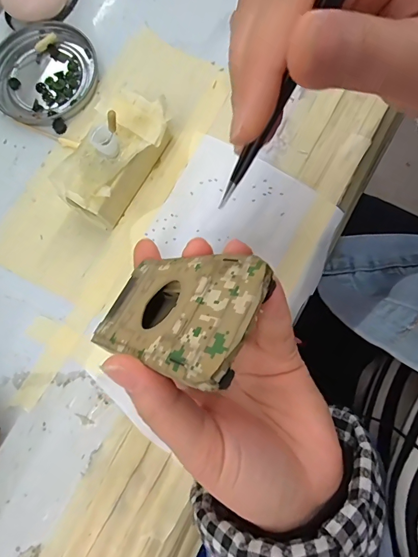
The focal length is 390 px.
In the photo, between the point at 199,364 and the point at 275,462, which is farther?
the point at 275,462

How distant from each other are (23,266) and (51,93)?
127 millimetres

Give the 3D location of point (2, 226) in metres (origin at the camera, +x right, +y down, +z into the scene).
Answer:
(-0.142, -0.036, 0.263)

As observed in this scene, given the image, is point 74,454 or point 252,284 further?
point 74,454

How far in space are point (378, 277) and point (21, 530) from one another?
355mm

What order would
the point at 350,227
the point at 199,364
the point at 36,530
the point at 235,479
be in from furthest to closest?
the point at 350,227
the point at 36,530
the point at 235,479
the point at 199,364

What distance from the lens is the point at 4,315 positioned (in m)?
0.253

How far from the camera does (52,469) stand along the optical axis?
23.6 centimetres

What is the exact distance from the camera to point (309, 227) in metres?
0.249

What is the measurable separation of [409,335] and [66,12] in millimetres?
333

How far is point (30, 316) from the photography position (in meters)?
0.251

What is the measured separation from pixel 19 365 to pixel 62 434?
0.168 feet

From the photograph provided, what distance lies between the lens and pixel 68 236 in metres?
0.259

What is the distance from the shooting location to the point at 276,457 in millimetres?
169

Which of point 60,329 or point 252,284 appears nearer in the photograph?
point 252,284

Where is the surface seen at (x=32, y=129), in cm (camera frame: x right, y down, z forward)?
(-12.6, -10.7, 27.1)

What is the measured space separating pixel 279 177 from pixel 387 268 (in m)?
0.206

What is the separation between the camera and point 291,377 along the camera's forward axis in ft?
0.630

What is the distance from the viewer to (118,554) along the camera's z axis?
0.220 metres

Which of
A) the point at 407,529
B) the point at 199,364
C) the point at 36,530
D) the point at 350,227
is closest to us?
the point at 199,364

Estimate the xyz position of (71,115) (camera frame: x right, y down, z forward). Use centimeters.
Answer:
(-9.8, -11.7, 27.0)

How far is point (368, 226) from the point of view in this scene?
0.423 meters

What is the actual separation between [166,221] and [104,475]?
0.159 meters
